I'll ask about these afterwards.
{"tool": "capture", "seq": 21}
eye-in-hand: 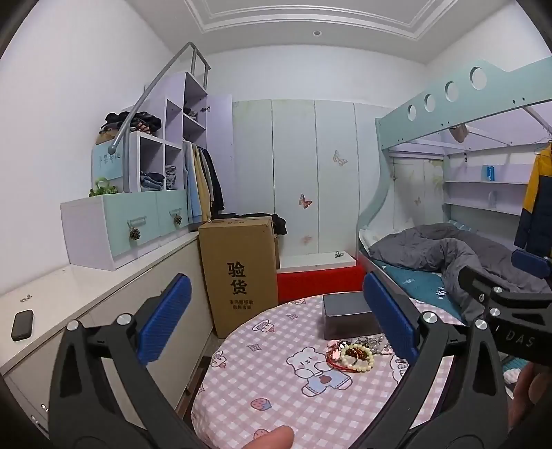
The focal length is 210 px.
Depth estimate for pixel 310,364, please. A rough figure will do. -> 32 centimeters
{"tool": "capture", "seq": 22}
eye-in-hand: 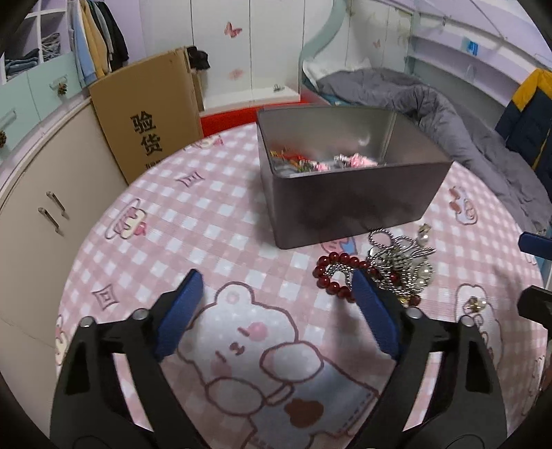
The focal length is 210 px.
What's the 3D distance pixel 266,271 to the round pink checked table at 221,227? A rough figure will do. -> 5 centimeters
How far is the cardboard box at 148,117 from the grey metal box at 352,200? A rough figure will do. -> 93 centimeters
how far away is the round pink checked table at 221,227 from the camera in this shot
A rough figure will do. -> 17 centimeters
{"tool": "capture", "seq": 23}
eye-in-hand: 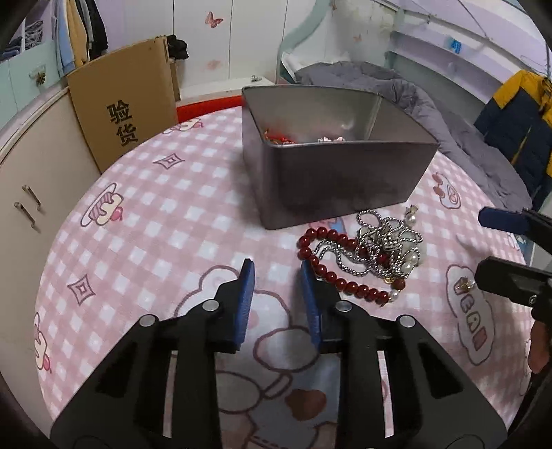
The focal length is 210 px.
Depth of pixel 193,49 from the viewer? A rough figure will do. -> 104 centimeters
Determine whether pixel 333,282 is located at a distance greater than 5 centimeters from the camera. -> Yes
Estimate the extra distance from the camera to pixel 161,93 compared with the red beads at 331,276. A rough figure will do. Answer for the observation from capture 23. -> 55 centimeters
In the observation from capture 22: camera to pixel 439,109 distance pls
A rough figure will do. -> 67 centimeters
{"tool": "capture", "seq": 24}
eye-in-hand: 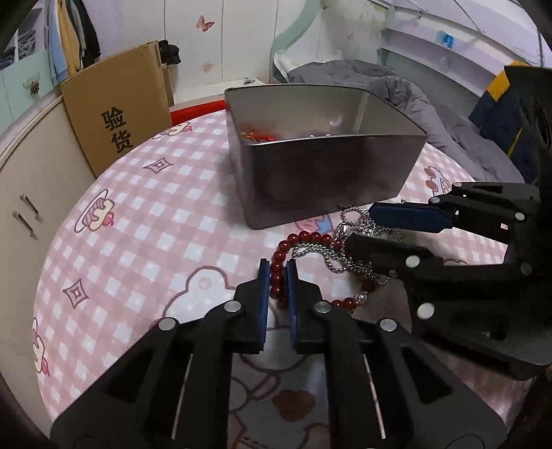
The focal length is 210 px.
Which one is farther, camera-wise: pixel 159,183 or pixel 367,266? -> Pixel 159,183
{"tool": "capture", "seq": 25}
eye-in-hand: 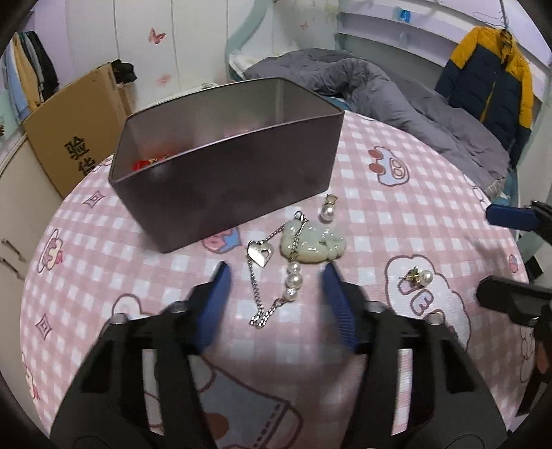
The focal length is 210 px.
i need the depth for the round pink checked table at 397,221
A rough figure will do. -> 15 centimeters
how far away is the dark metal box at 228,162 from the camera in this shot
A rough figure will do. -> 10 centimeters
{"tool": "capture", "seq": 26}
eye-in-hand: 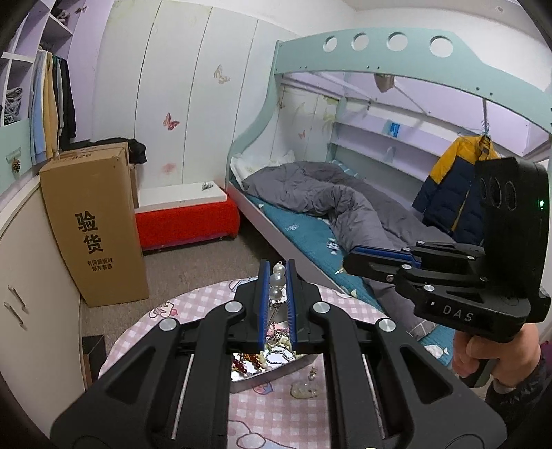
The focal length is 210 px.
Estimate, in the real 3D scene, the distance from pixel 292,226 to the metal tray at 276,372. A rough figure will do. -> 99 centimeters
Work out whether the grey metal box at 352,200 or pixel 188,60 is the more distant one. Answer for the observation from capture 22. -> Pixel 188,60
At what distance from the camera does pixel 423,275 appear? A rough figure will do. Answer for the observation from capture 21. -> 111 centimeters
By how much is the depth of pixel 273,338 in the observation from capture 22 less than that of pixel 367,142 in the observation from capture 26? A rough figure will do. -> 174 centimeters
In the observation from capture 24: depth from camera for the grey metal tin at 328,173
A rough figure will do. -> 12 centimeters
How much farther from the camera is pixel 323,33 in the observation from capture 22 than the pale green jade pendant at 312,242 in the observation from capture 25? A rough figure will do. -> 101 centimeters
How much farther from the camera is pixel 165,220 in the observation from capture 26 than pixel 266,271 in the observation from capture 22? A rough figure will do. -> 109 centimeters
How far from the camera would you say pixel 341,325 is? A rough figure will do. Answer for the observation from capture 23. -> 7 centimeters
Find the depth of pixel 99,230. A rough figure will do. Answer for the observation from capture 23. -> 13 centimeters
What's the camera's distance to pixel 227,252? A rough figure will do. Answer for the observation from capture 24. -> 13 centimeters
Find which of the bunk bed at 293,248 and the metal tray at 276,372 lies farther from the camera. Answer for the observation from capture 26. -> The bunk bed
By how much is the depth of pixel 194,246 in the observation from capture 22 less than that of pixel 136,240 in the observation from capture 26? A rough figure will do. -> 78 centimeters
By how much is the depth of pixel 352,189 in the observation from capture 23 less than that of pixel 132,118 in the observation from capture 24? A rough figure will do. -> 54 centimeters
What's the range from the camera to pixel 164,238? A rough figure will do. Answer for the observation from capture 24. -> 13 centimeters
